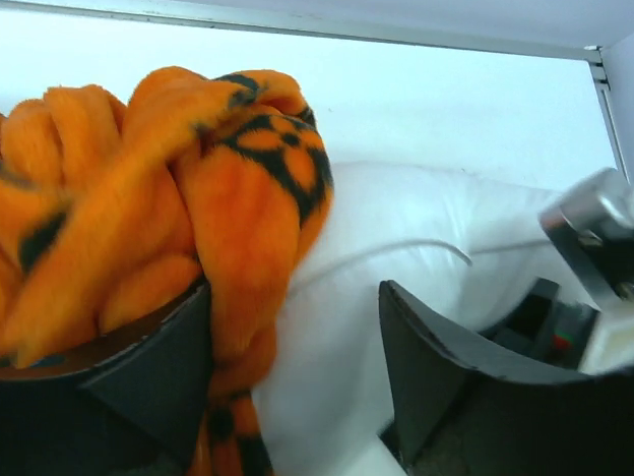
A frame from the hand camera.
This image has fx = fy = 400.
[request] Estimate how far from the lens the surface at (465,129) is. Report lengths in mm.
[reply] Approximately 500mm
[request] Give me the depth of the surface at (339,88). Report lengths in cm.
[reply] Approximately 45.2cm
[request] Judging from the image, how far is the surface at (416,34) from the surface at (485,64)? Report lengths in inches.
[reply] Approximately 4.2in
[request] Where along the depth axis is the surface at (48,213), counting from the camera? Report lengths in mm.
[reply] Approximately 114mm
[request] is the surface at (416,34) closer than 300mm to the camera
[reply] No
